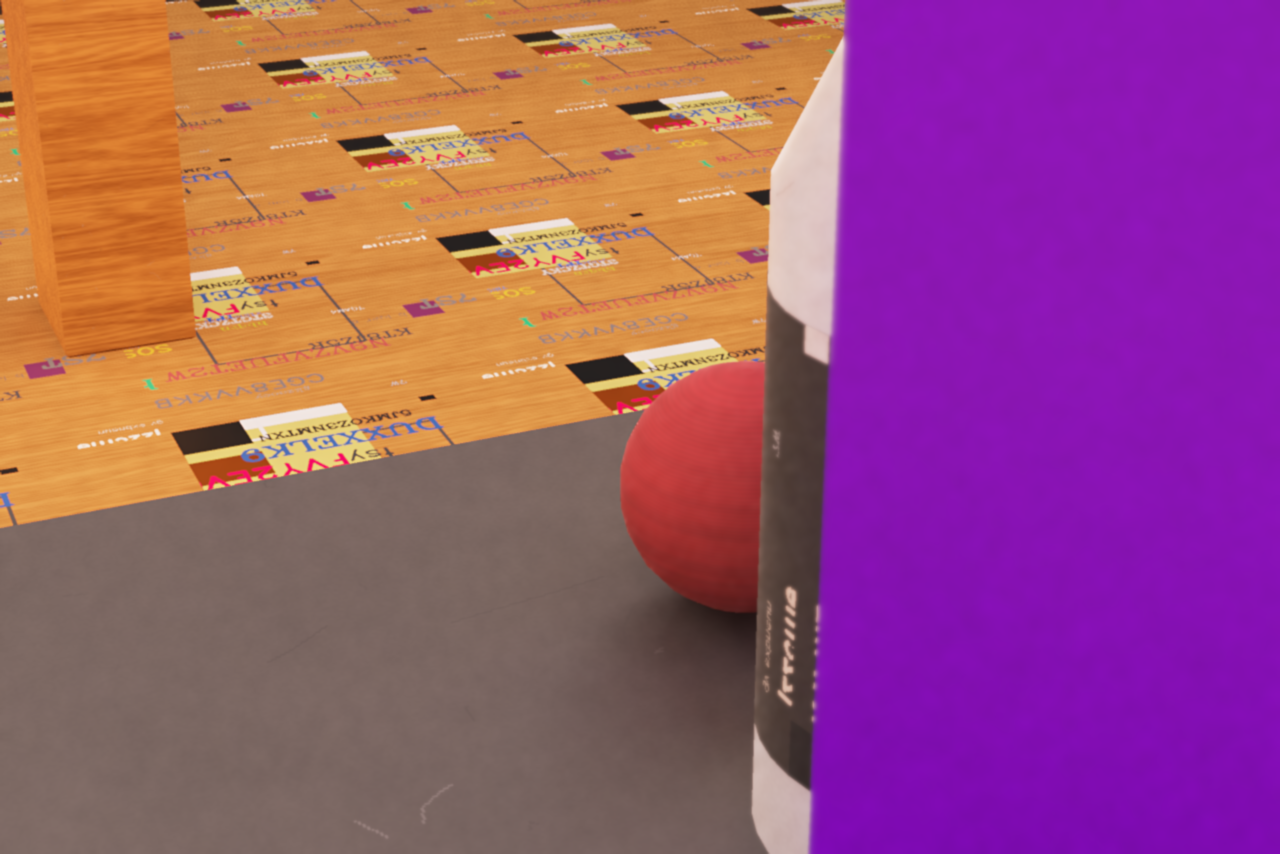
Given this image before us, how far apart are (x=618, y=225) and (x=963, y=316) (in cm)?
240.0

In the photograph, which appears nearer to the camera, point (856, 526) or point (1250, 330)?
point (1250, 330)

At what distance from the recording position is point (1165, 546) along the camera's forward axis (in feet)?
0.525

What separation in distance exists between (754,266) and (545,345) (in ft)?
1.050

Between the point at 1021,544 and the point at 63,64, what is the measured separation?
2.022 meters

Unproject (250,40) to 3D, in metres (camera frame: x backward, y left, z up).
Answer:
(-3.286, 0.591, 0.587)

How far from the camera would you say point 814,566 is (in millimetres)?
263

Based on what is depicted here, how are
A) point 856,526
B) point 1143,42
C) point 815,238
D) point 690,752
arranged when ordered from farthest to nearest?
point 690,752 > point 815,238 > point 856,526 > point 1143,42

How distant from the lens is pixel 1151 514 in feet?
0.525

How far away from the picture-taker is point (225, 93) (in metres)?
3.034

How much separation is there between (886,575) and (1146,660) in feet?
0.075

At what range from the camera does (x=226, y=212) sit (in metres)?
2.590

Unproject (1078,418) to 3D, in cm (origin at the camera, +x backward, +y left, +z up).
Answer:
(-16.1, -3.3, 0.1)

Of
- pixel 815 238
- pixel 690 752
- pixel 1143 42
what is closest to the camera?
pixel 1143 42

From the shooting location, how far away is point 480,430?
2043mm

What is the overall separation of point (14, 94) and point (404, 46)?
1.109 m

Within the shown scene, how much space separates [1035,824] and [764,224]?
2.398m

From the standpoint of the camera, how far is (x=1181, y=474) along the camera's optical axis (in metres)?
0.157

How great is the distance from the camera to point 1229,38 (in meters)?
0.144

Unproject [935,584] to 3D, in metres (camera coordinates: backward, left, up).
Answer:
(-0.175, -0.024, -0.013)

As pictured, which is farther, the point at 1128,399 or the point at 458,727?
the point at 458,727

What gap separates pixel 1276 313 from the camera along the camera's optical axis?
0.487ft

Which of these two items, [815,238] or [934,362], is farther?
[815,238]
